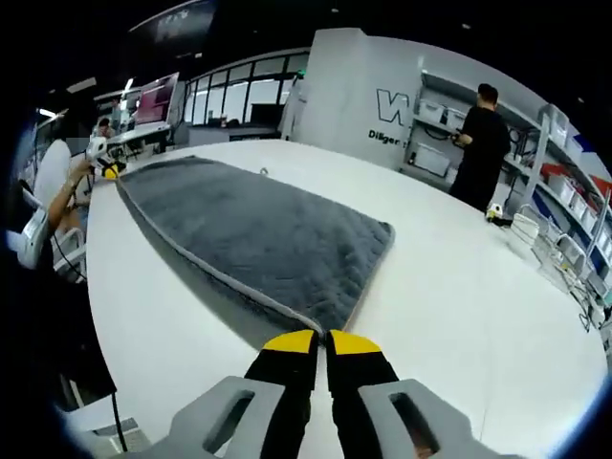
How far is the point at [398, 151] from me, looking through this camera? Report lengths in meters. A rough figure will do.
Roughly 2.34 m.

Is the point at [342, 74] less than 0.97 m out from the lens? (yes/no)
no

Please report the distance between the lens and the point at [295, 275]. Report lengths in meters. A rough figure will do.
0.21 m, roughly.

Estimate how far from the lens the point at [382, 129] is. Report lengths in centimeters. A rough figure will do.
232 cm from the camera.

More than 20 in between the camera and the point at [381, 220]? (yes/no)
no

